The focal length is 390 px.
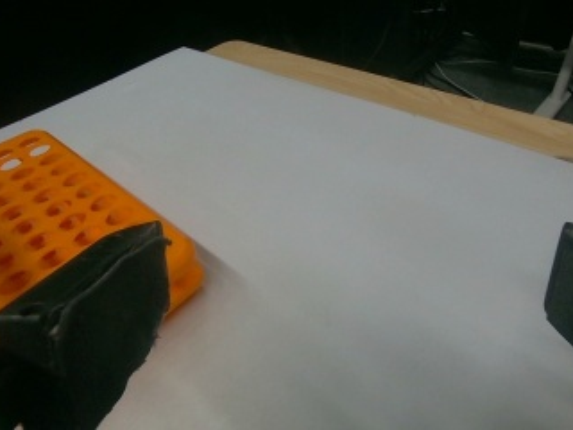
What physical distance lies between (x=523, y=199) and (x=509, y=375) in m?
0.15

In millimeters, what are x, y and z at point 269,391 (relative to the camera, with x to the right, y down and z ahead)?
(-9, 98, 217)

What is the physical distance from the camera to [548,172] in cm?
30.9

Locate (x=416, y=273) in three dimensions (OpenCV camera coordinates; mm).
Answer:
(88, 39, 258)

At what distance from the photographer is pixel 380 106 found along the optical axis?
0.42m

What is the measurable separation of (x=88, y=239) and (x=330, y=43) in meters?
1.48

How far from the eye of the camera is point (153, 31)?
3.746 feet

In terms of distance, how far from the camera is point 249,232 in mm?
309

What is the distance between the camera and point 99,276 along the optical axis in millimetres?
67

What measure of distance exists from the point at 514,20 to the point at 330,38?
27.40 inches

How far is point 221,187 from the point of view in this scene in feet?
1.16

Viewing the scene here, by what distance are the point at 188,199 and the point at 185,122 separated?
13.8 centimetres

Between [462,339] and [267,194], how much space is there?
19.1 cm

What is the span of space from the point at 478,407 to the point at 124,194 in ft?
0.85

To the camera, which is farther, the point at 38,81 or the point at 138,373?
the point at 38,81

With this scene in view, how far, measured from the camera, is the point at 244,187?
1.150ft

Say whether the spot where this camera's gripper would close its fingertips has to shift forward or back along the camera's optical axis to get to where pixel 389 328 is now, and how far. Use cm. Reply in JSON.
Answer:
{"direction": "forward", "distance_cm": 12.1}

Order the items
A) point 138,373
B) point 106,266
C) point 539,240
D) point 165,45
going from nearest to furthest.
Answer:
point 106,266, point 138,373, point 539,240, point 165,45

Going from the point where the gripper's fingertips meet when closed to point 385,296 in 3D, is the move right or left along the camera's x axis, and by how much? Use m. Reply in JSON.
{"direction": "right", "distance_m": 0.047}

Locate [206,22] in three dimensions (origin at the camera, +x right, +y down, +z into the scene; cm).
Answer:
(-26.8, -65.4, 133.9)

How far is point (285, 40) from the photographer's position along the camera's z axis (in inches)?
62.22

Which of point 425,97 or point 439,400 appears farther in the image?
point 425,97

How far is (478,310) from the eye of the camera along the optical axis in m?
0.23

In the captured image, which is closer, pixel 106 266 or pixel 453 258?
pixel 106 266

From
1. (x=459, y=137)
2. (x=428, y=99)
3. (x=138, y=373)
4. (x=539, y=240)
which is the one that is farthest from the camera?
(x=428, y=99)

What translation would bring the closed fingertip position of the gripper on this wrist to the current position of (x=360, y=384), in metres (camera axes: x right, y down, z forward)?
(0.024, 0.087, 0.100)

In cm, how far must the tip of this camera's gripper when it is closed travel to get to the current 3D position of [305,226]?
19.3
